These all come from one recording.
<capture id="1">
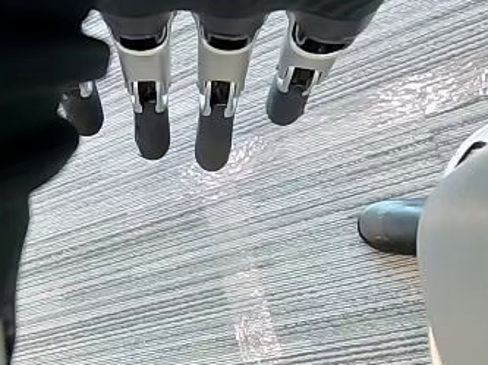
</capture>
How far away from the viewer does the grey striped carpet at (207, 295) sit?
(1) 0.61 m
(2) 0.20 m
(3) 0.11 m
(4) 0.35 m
1

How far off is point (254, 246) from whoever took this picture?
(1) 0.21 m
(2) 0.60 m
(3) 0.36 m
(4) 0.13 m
2

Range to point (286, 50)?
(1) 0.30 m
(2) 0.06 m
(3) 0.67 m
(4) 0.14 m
4

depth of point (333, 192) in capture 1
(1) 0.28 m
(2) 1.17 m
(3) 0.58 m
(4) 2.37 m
3

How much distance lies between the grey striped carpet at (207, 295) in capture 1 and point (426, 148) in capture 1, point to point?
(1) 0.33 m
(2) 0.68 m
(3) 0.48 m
1

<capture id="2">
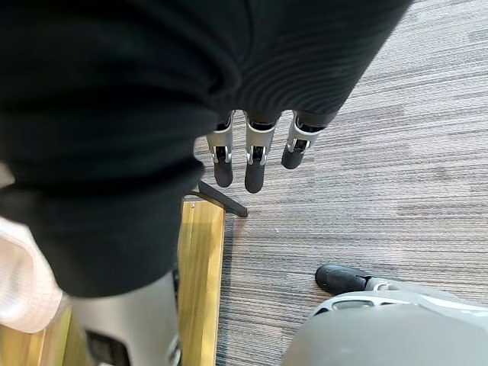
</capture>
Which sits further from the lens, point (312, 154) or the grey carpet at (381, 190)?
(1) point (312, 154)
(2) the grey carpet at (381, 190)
1

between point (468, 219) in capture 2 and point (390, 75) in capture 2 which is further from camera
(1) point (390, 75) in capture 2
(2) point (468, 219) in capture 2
1

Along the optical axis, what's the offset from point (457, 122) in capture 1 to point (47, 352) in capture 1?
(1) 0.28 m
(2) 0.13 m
2

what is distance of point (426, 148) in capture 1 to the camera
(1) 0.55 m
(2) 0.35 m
1

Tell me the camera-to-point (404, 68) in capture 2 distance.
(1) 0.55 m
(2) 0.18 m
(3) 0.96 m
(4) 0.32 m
1

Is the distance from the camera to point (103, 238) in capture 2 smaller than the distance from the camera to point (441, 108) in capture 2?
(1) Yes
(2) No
1

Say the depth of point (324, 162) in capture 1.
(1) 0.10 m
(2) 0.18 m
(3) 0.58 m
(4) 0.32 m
3

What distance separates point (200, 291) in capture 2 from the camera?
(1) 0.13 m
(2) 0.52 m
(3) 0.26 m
2

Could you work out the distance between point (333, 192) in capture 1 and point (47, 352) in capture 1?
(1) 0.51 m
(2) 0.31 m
1

